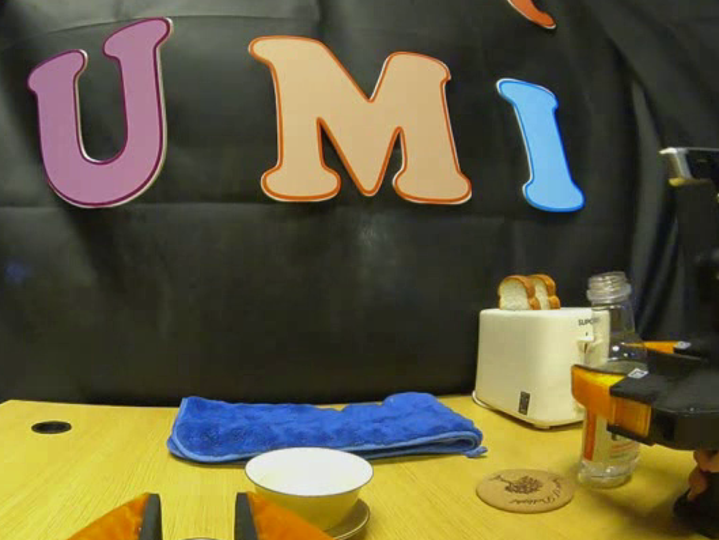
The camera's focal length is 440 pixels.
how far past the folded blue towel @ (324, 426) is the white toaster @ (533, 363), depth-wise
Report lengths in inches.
Depth difference is 3 inches.
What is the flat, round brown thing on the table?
A coaster
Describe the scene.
A light wooden table holds a folded blue towel, a white bowl on a saucer, a round coaster, a clear bottle and a white toaster with bread in it. Behind it hangs a black cloth with large colourful letters, including U, M and I. Orange and black gripper parts show at the bottom and right edges.
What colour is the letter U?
Purple
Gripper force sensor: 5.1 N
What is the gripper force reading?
The gripper force sensor reads 5.1 N.
